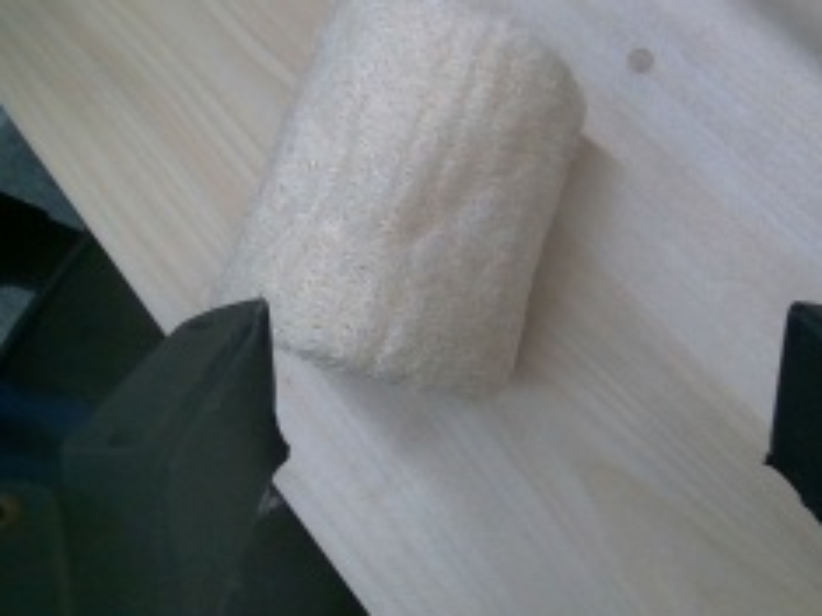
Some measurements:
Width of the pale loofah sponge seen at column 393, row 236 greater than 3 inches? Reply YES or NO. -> NO
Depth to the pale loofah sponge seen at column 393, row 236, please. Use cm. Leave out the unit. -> 14.2
